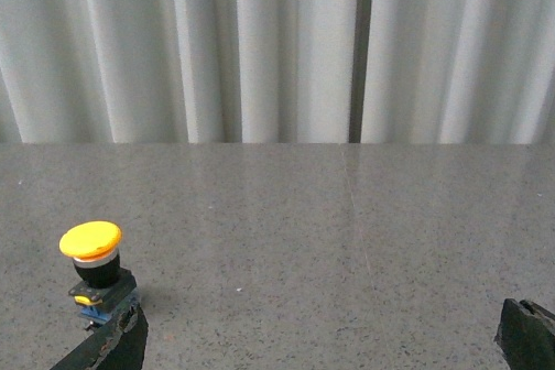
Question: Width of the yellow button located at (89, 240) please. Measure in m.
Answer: Roughly 0.037 metres.

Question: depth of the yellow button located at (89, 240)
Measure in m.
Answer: Roughly 0.288 metres.

